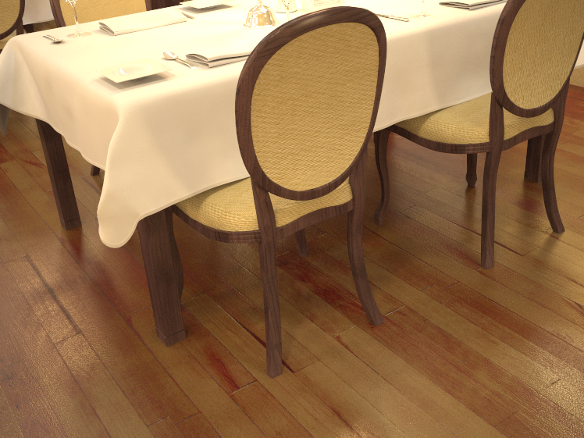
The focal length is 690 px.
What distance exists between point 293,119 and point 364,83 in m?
0.22

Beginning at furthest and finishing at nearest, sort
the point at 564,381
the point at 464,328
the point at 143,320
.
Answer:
the point at 143,320
the point at 464,328
the point at 564,381

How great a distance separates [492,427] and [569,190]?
137 centimetres

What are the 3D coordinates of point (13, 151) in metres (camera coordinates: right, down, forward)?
(-1.42, -0.34, 3.50)

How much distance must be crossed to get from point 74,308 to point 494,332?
1.30 meters

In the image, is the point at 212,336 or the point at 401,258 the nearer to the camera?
the point at 212,336

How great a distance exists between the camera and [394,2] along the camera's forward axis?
2.46 m

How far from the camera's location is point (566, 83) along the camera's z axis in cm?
219

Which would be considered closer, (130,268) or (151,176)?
(151,176)

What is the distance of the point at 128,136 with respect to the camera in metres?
1.65

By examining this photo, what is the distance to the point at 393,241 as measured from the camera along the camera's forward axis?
247 centimetres

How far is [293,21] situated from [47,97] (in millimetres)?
1041

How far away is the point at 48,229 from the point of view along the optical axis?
273cm

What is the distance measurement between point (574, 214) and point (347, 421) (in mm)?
1338

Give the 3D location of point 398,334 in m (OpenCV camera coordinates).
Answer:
(0.31, 0.33, 2.01)

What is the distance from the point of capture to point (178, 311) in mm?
2001

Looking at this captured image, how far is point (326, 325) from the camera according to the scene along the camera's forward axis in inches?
81.5

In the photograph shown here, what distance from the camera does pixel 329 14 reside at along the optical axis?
1.48 m

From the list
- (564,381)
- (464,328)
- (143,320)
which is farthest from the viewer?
(143,320)

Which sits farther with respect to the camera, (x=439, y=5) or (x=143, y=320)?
(x=439, y=5)

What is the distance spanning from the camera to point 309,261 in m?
2.39

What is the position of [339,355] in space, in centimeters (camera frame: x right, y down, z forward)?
(13, 38, 194)

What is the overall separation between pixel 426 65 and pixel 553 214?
2.39ft
